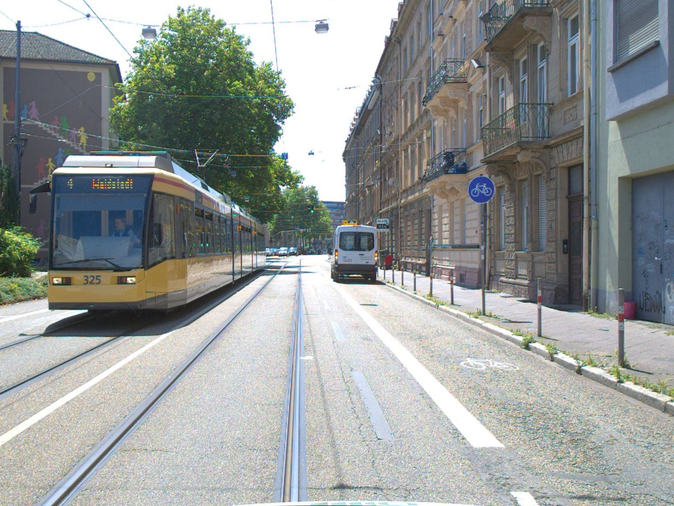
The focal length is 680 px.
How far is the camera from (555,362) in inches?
393

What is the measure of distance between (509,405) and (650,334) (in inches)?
238

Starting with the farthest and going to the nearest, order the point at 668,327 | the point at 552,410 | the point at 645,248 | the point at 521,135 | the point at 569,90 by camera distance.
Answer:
the point at 521,135 → the point at 569,90 → the point at 645,248 → the point at 668,327 → the point at 552,410

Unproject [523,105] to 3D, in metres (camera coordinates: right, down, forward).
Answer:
(5.76, -4.32, 21.02)

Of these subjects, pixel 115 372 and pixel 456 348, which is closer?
pixel 115 372

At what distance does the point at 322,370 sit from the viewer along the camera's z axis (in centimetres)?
866

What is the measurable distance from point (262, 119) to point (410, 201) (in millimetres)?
15145

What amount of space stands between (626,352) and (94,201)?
10027 mm

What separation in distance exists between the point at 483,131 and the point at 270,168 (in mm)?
29532

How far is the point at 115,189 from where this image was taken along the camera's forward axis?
13.7 meters

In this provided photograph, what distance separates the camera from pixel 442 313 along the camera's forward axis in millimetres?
16922

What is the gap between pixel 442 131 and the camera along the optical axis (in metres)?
31.6

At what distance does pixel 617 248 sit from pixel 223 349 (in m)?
8.69

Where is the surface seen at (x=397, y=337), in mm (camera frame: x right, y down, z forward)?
(1048, 1403, 11937)

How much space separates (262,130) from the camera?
2026 inches

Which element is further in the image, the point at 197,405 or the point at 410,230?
the point at 410,230

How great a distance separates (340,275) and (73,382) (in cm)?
2424

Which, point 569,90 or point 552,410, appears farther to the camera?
point 569,90

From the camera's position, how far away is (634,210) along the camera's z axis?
561 inches

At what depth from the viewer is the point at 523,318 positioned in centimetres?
1447

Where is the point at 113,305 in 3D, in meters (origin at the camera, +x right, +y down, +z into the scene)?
(-4.25, 0.94, 12.87)

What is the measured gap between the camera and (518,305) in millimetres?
17502

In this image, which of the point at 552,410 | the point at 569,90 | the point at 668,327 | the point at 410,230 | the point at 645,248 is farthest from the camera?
the point at 410,230
